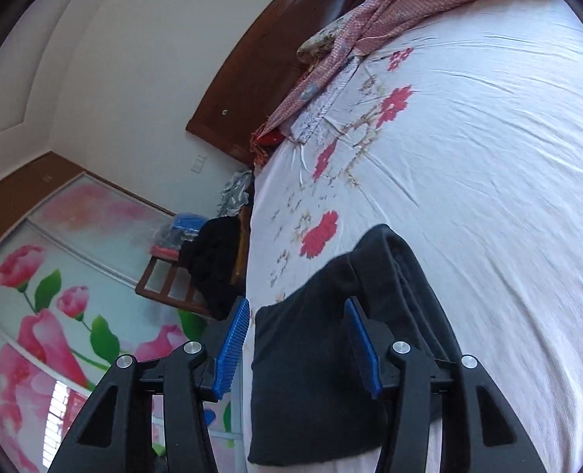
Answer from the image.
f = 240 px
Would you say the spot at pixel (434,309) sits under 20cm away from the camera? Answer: Yes.
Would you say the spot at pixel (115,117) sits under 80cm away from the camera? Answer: No.
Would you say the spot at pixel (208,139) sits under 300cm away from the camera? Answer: Yes.
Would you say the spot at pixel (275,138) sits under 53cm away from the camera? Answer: No.
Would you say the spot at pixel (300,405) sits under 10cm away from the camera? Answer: No.
